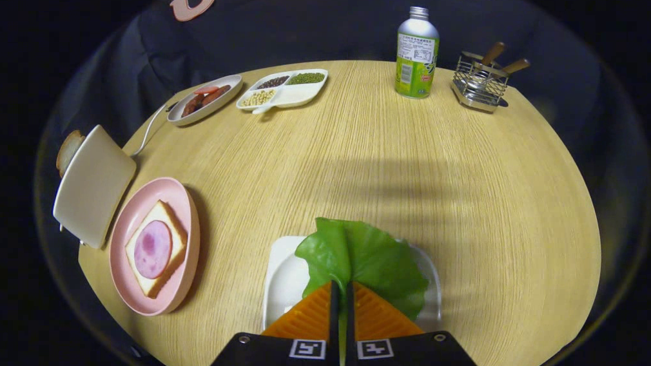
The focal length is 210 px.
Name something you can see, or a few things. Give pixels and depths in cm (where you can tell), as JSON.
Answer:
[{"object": "oval dish", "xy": [234, 82]}, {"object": "cream toaster", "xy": [93, 185]}, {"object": "single green leaf", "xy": [363, 259]}, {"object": "white divided tray", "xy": [312, 91], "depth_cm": 32.4}]

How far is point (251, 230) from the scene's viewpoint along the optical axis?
0.20 meters

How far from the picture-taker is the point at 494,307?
4.24 inches

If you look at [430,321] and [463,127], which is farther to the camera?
[463,127]

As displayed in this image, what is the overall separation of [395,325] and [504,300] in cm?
13.9

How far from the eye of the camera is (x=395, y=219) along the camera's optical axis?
0.18m

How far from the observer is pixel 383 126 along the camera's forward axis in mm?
262

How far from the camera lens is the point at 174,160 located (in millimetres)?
308

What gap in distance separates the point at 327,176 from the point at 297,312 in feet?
0.52

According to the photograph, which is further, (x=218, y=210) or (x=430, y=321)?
(x=218, y=210)

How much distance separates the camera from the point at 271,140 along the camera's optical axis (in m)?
0.28

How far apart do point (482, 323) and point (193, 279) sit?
286mm

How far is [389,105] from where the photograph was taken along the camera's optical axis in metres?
0.29

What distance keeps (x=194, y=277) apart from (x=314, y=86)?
0.37 metres

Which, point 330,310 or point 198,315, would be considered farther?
point 198,315

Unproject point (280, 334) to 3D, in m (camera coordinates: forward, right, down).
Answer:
(0.071, -0.023, 0.078)

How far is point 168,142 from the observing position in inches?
14.15

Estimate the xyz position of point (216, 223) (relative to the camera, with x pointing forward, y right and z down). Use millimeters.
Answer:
(210, -123, 48)
